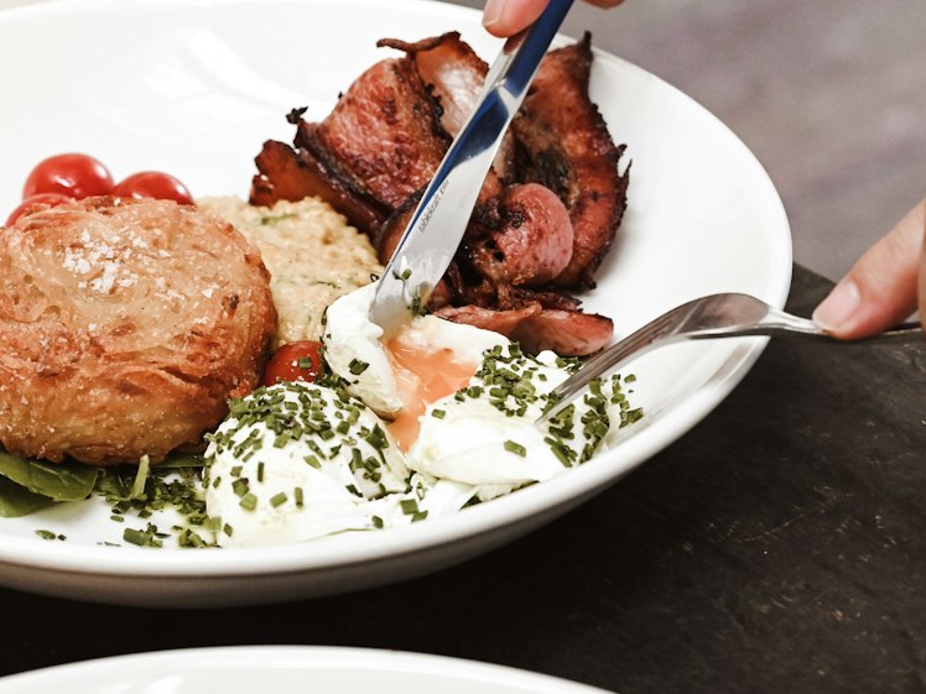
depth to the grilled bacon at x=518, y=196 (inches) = 31.9
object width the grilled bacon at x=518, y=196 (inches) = 3.5
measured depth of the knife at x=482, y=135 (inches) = 31.8
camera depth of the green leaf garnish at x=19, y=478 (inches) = 29.6
